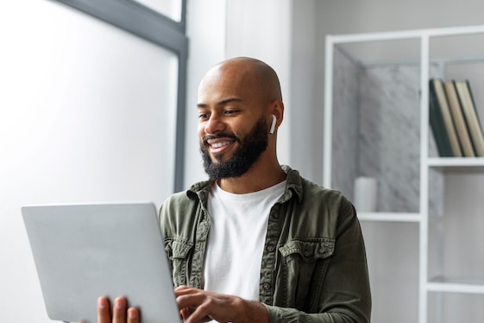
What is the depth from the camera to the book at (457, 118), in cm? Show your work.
Opposite edges: (447, 81), (469, 157)
True size parallel to the image plane ≈ 27.4 cm
Size in pixels = √((469 - 447)² + (157 - 81)²) = 79 px
Focal length ≈ 710 px
Distance = focal length · true size / size in pixels = 710 · 27.4 / 79 = 246.3 cm
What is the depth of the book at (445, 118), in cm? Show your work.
Opposite edges: (430, 79), (452, 156)
True size parallel to the image plane ≈ 28.1 cm
Size in pixels = √((452 - 430)² + (156 - 79)²) = 80 px
Distance = focal length · true size / size in pixels = 710 · 28.1 / 80 = 249.4 cm
